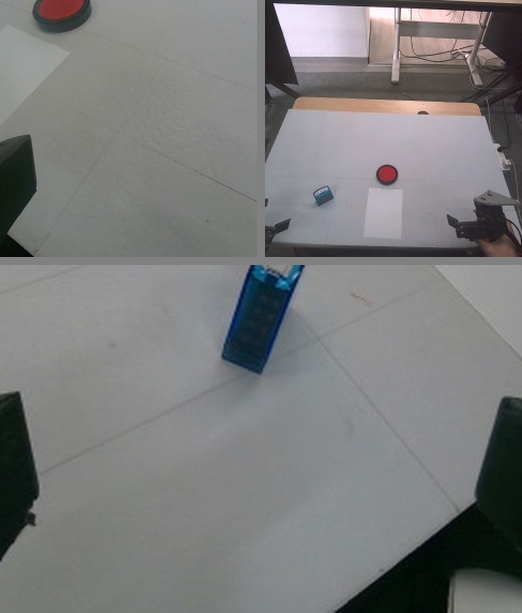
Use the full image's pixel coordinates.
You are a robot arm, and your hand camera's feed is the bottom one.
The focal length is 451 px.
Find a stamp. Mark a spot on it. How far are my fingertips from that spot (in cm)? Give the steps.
Where the fingertips would meet: at (245, 431), depth ≈ 10.8 cm
Stamp: at (268, 291), depth ≈ 17.1 cm
Forward = object depth - fingertip depth = 17.1 - 10.8 = 6.3 cm
Right of the fingertips ≈ 1.1 cm
Down from the fingertips ≈ -5.7 cm
Distance = √(forward² + right² + down²) = √(6.3² + 1.1² + (-5.7)²) = 8.6 cm
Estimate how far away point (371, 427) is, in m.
0.212
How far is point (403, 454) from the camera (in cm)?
20.9
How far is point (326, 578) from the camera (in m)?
0.178
